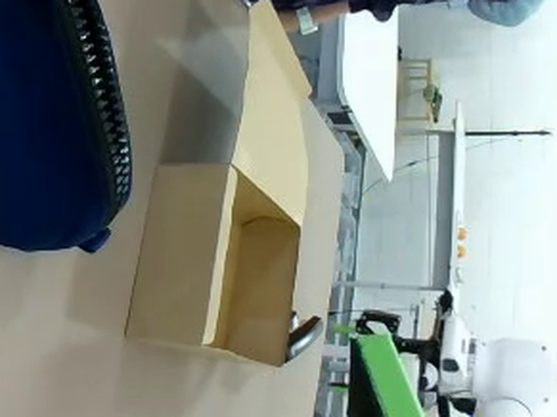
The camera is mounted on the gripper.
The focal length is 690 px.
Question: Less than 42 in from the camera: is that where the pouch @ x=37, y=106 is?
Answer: yes

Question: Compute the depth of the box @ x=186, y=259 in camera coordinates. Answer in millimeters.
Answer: 664 mm

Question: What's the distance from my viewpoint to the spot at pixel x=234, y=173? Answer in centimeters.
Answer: 68.2 cm

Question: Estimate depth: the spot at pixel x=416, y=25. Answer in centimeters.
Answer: 506.6 cm

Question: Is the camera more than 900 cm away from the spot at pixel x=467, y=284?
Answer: no

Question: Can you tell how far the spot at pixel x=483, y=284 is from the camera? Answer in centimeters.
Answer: 434.7 cm

